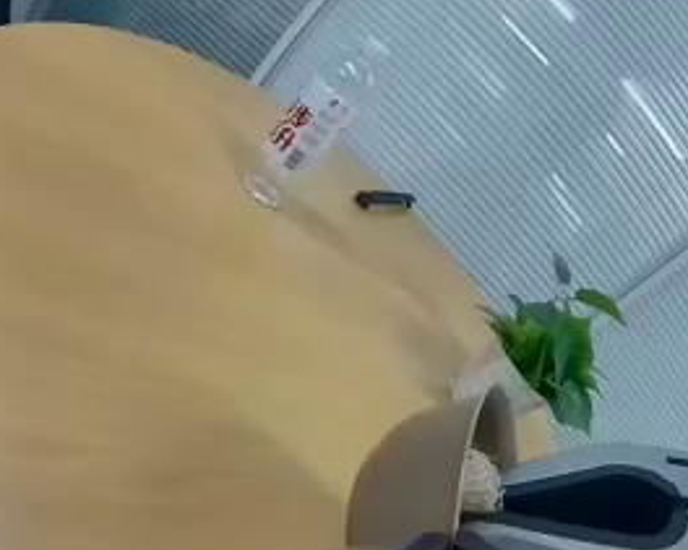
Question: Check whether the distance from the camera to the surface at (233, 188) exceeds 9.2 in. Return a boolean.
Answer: True

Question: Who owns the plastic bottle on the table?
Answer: I can't tell from the photo who owns the bottle.

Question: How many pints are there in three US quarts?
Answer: There are six US pints in three US quarts.

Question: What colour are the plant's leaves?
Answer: Green

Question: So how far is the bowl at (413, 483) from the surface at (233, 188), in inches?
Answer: Roughly 17.5 in

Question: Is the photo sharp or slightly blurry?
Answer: The photo is slightly blurry, with soft edges and little fine detail.

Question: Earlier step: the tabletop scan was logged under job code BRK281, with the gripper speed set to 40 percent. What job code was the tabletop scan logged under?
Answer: BRK281

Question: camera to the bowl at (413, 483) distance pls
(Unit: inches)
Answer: Roughly 4.4 in

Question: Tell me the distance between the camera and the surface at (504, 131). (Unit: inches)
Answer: Roughly 35.0 in

